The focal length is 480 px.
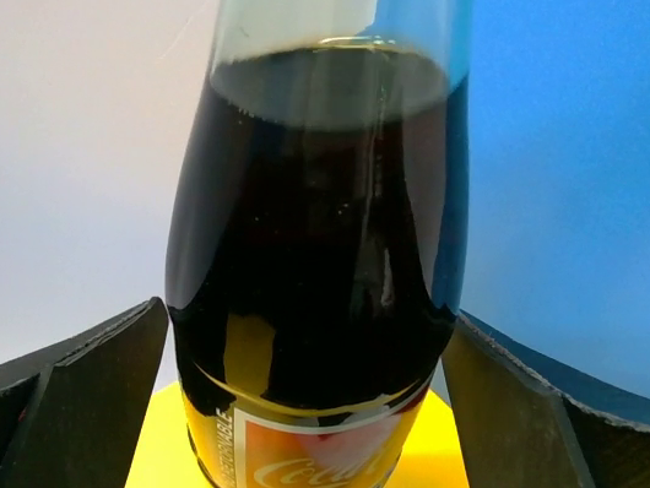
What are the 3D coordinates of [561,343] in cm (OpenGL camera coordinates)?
(10.2, -4.3, -20.5)

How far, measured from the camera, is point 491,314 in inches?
9.04

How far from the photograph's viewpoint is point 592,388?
0.276 feet

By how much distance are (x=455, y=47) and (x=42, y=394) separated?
18.0 centimetres

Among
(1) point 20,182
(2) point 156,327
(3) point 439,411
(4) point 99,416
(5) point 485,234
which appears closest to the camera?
(4) point 99,416

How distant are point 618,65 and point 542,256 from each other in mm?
76

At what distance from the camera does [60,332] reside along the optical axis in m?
0.413

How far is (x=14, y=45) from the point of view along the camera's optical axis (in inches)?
9.81

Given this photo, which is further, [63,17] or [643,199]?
[63,17]

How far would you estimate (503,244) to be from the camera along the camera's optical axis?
0.209 metres

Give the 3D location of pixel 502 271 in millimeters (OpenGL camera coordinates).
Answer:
(79, -12, -215)

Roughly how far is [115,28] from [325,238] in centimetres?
22.5

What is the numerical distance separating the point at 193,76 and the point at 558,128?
18.6 centimetres

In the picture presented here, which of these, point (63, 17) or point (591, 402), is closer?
point (591, 402)

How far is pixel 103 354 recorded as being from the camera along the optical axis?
0.352ft

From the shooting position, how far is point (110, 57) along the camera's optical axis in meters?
0.254

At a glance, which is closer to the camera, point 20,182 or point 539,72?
point 539,72

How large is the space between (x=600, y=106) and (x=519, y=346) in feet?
0.318

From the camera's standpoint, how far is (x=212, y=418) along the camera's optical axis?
0.097 m

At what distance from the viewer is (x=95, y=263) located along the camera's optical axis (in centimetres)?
35.7

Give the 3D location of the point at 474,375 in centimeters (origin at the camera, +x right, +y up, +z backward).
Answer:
(3.6, -3.2, -11.6)

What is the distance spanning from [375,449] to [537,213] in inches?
5.02

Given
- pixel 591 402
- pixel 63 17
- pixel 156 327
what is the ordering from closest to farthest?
pixel 591 402 → pixel 156 327 → pixel 63 17
